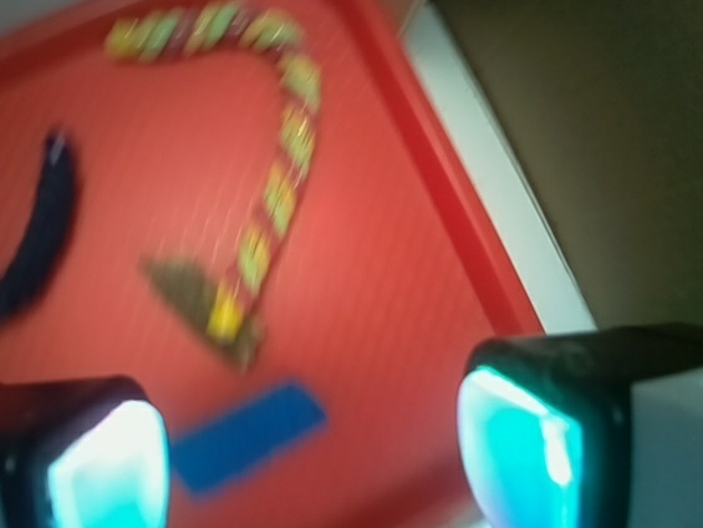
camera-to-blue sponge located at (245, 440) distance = 19.4 cm.
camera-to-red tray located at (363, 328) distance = 21.2 cm.
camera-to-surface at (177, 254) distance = 19.8 cm.
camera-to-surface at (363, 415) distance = 20.7 cm.
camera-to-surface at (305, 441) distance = 20.0 cm.
